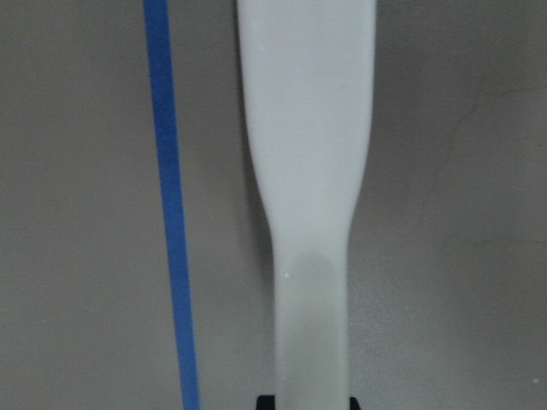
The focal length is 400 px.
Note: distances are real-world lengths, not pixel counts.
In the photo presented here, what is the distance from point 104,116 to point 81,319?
113mm

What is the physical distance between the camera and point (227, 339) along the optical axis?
0.706 ft

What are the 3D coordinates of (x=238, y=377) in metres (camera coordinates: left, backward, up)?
(0.021, -0.224, -0.099)

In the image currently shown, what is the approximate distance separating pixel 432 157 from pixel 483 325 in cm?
9.7

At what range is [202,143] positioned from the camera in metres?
0.179

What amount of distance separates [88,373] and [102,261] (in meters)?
0.075

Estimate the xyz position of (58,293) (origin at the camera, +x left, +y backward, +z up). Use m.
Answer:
(0.115, -0.209, -0.048)

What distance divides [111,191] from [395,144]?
13.4 cm

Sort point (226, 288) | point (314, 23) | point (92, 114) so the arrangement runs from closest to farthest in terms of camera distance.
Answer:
1. point (314, 23)
2. point (92, 114)
3. point (226, 288)

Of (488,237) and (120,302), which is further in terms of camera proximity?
(120,302)

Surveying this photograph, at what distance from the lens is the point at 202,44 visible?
0.165 m

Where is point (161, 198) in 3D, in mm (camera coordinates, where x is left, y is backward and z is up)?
(54, -189, 2)

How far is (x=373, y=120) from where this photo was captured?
0.565 ft

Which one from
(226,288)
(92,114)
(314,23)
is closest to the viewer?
(314,23)

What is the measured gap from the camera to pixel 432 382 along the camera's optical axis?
0.718ft

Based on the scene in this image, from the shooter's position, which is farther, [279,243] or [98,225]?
[98,225]

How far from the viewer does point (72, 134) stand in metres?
0.180

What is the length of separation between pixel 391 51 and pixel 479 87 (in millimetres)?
41

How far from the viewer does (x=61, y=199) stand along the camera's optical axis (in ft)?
0.627

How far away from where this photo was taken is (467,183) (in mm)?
180

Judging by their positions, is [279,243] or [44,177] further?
[44,177]

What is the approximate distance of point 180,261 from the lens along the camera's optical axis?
200 millimetres

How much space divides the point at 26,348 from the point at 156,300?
0.085 metres
